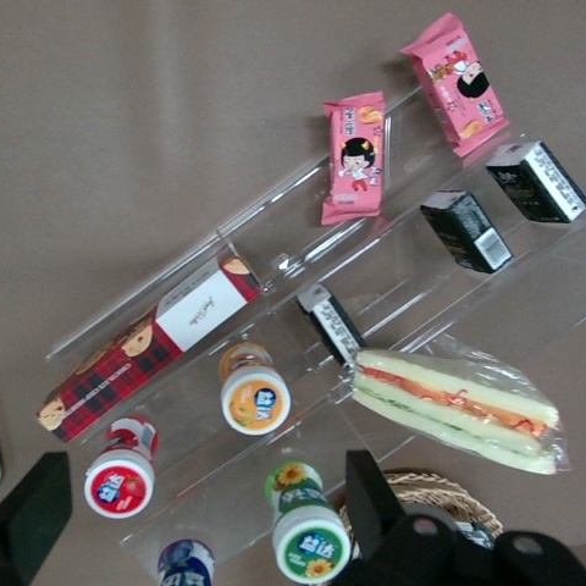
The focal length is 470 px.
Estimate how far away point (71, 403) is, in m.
0.426
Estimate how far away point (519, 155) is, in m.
0.388
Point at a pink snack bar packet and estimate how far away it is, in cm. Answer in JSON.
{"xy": [447, 66], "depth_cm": 43.5}
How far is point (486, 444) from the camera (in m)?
0.329
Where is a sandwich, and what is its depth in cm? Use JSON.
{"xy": [476, 408], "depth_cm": 33.4}
